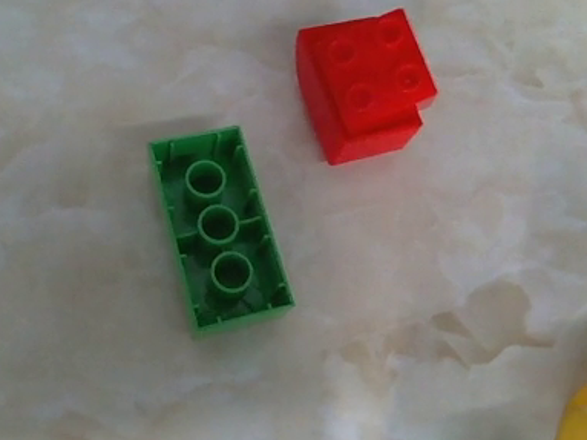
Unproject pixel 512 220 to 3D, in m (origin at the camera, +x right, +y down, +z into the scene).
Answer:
(0.085, 0.000, 0.240)

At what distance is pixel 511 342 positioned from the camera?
22.3 centimetres

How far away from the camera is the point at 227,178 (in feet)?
0.67

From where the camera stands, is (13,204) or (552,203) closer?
(13,204)

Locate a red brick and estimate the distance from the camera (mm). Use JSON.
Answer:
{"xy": [367, 83], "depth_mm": 198}

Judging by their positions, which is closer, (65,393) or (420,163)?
(65,393)

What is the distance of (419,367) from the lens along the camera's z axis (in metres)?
0.21

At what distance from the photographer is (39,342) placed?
187 mm

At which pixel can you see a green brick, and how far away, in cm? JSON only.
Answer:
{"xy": [218, 229], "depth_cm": 19.8}

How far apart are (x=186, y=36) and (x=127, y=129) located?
0.156ft

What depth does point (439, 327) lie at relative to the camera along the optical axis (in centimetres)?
21.8

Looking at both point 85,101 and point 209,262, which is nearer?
point 209,262

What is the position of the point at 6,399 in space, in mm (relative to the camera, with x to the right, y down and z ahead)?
(-88, 55, 180)

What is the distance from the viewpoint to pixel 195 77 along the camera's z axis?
0.23 metres

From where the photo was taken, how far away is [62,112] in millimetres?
214

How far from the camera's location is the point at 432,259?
0.744 ft

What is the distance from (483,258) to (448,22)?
106 mm

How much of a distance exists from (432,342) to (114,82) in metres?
0.15

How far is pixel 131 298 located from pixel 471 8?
0.19 metres
